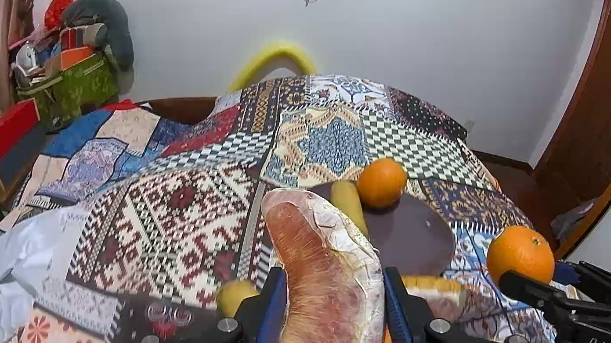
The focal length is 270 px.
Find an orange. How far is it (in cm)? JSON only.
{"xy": [382, 181], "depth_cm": 32.2}
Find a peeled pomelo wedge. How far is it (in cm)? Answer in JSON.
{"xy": [333, 326], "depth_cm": 10.2}
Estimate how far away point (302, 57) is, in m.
1.24
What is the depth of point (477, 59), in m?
1.31
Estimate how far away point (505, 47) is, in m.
1.23
